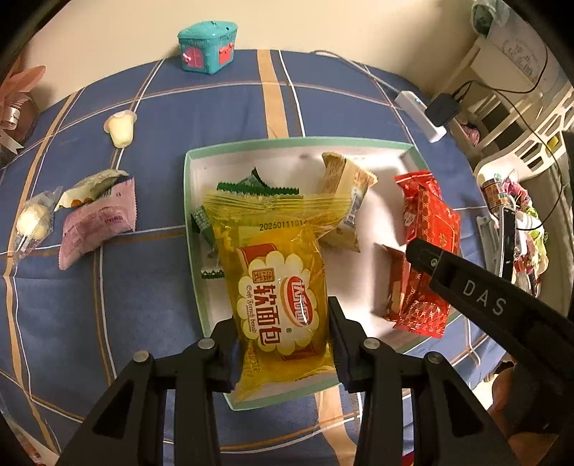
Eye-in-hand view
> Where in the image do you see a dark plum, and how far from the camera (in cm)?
no dark plum visible
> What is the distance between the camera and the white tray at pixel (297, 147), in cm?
22.3 cm
